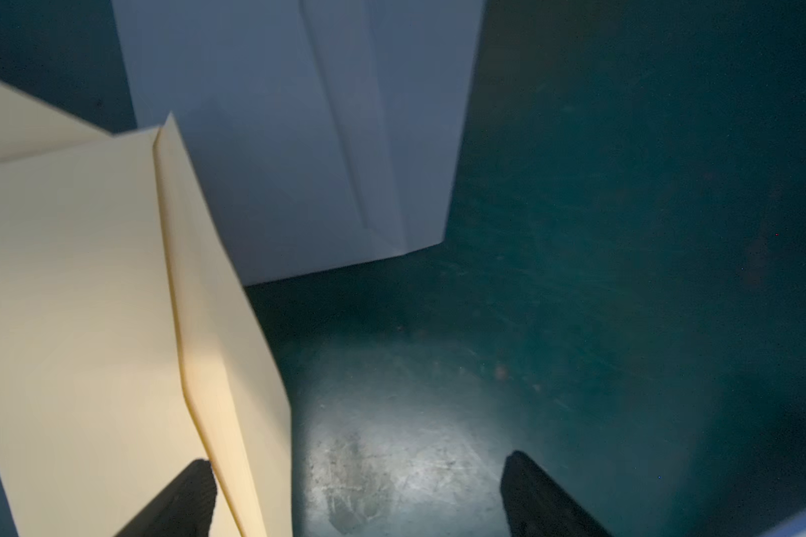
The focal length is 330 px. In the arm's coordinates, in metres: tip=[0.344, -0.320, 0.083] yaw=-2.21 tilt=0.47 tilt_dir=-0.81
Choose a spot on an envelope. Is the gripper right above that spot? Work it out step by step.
Envelope: at (37, 286)
Spot straight below the gripper: (343, 377)
Offset right in the image ≈ -0.138 m
Offset up in the image ≈ 0.045 m
Image right, in the arm's axes = (cos(yaw), sin(yaw)) = (cos(-2.21), sin(-2.21)) = (-0.597, -0.803)
Image up, in the arm's axes = (-sin(yaw), cos(yaw)) = (0.803, -0.597)
Move = offset right × image right + offset up × image up = -0.138 × (-0.597, -0.803) + 0.045 × (0.803, -0.597) = (0.119, 0.084) m
New position = tip + move = (0.344, -0.320) + (0.119, 0.084) = (0.463, -0.236) m
Distance to move = √(0.119² + 0.084²) = 0.146 m
Lined up (within 0.02 m)? 0.146 ≥ 0.02, so no
